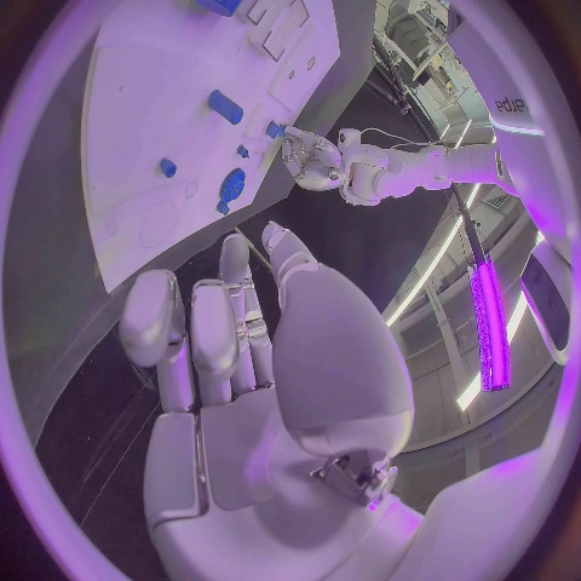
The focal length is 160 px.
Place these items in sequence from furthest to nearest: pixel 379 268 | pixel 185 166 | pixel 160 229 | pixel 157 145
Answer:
1. pixel 379 268
2. pixel 160 229
3. pixel 185 166
4. pixel 157 145

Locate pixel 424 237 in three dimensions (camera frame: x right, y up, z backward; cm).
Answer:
(96.2, 28.7, -85.8)

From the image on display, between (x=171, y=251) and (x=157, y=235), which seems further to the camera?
(x=171, y=251)

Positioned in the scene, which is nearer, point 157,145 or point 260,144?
point 157,145

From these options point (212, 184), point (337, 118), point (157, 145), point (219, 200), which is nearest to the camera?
point (157, 145)

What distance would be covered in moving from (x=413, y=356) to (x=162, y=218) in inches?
127.74

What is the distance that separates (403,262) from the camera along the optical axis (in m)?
0.941

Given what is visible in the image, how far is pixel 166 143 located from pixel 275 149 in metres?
0.300

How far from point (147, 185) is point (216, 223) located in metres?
0.239

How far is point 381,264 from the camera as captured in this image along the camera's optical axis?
0.962 metres

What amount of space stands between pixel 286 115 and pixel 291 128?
2.6 cm

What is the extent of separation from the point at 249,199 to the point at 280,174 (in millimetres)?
158

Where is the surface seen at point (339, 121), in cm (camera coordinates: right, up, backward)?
(25.3, 61.9, -57.4)

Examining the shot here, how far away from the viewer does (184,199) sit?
0.671 feet

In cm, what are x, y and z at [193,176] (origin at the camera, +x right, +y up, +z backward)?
(-12.7, 12.7, -18.6)

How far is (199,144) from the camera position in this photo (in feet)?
0.506

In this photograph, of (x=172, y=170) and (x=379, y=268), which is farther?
(x=379, y=268)

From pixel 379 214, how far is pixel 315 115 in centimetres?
66.9

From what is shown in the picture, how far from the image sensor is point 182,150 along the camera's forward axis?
13.8cm

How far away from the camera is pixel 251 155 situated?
28.1cm

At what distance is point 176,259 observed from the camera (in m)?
0.290

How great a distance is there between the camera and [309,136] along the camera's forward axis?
26.8 cm

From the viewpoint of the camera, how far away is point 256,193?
45.1 centimetres
